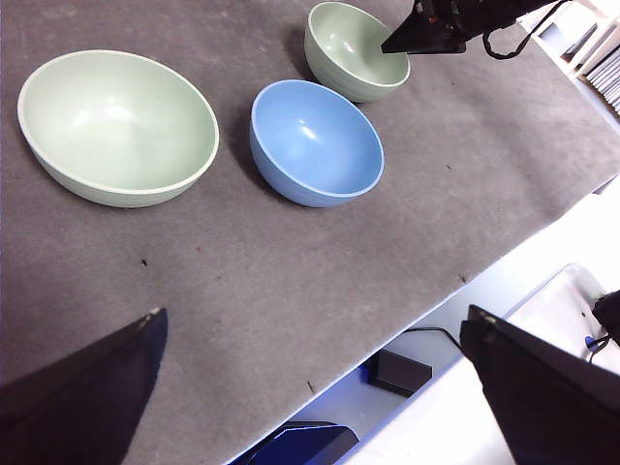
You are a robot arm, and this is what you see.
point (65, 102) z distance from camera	13.8 in
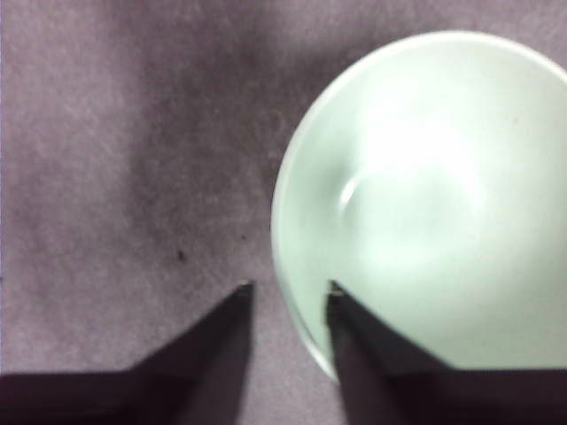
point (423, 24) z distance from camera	8.3 in
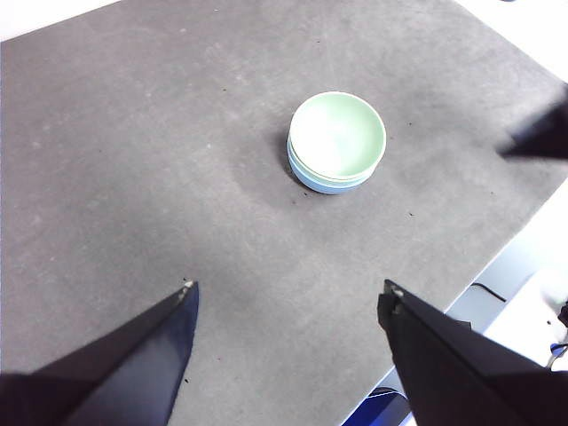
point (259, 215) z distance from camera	23.4 in
